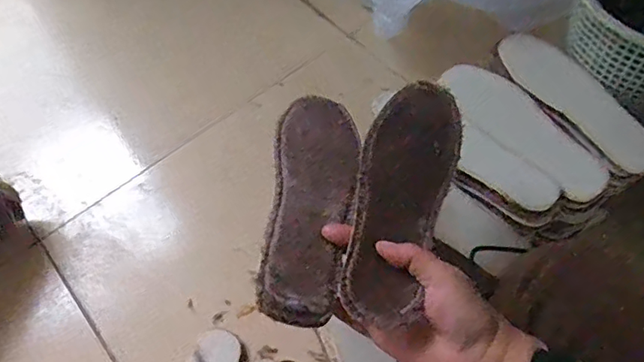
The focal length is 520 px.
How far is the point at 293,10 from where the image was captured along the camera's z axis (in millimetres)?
1171

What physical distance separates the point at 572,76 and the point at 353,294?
0.49m

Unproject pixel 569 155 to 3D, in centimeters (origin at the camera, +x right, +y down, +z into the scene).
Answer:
(30.5, -3.2, 64.1)

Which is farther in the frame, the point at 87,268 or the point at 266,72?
the point at 266,72

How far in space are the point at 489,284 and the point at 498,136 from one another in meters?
0.19

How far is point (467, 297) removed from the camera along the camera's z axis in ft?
1.16

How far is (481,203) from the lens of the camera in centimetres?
60.4

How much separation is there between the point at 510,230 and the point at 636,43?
0.25 m

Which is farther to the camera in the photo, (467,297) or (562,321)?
(562,321)

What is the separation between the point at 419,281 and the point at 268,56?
3.091ft

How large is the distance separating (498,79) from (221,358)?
19.37 inches

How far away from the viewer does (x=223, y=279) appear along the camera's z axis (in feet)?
2.31

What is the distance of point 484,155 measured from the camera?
0.64m

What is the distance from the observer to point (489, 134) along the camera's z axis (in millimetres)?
635

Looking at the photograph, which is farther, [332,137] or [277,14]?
[277,14]

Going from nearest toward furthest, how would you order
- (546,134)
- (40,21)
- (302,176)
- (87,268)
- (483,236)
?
(302,176)
(483,236)
(546,134)
(87,268)
(40,21)

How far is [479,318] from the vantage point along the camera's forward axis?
347 millimetres

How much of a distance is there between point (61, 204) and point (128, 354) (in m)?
0.27

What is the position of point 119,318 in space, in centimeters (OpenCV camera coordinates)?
(-27.0, 18.4, 69.5)

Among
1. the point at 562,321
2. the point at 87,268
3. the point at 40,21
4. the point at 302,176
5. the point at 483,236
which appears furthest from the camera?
the point at 40,21

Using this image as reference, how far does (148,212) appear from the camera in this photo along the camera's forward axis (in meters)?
0.77

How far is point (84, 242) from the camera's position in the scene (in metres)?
0.76

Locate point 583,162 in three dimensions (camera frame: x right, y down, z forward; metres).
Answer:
(0.319, -0.022, 0.635)
